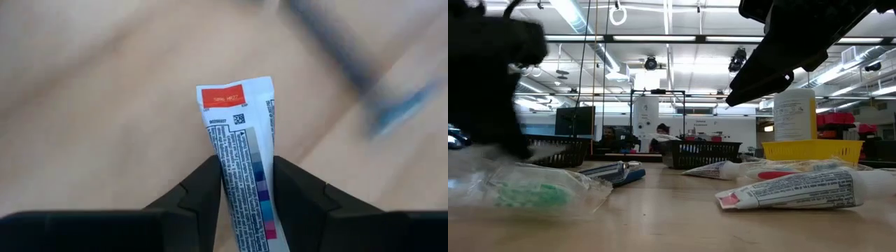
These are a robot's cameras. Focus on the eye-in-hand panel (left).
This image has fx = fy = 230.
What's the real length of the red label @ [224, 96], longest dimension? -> Looks like 0.7 inches.
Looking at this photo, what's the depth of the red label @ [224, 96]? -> It's about 3.9 inches away.
